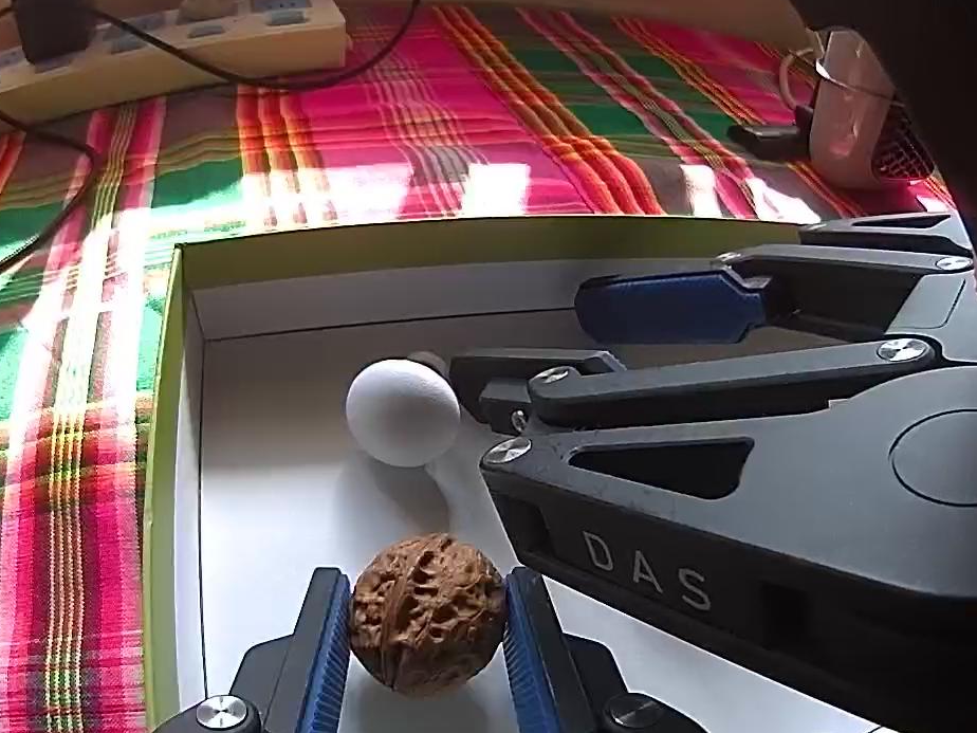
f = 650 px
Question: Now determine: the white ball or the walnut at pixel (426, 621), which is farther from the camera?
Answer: the white ball

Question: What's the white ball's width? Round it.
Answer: 1 inch

